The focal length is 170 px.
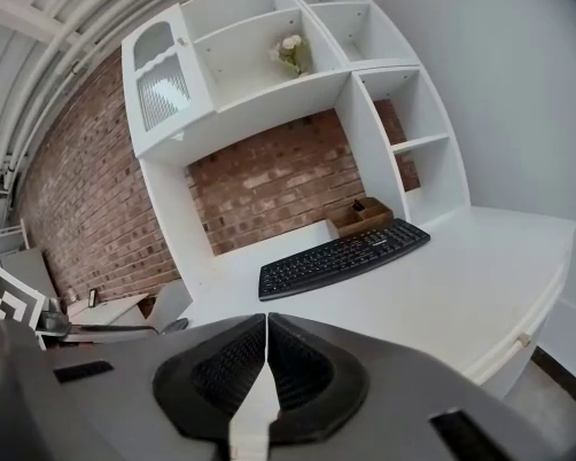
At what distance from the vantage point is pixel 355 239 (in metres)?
0.479

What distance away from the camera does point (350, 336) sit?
7.5cm

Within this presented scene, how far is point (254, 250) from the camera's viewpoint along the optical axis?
28.18 inches

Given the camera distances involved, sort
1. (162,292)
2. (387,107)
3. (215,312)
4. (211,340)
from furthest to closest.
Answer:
(162,292), (387,107), (215,312), (211,340)

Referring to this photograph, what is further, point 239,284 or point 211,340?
point 239,284

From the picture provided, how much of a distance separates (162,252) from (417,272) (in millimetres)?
1064

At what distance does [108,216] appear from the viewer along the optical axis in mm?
757

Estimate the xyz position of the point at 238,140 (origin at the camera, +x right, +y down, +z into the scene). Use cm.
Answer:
(-19.8, -37.2, 64.4)

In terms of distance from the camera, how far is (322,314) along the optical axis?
0.983ft

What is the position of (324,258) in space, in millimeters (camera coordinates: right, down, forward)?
(94, 73, 448)

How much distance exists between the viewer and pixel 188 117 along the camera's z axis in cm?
38.9

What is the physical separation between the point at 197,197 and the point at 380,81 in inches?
34.66

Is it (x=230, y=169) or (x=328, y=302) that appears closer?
(x=328, y=302)

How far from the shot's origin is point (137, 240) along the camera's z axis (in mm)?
787

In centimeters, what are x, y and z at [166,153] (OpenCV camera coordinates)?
(-40.9, -27.0, 48.0)

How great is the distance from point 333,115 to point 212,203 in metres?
0.689

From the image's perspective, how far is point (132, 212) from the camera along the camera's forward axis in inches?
29.84

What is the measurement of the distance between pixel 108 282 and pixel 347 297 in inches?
59.32

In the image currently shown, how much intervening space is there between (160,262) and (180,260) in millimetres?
491

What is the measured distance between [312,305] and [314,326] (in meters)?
0.267

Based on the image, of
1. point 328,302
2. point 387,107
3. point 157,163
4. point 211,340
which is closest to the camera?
point 211,340

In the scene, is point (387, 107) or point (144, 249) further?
point (144, 249)

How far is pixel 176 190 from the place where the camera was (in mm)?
577
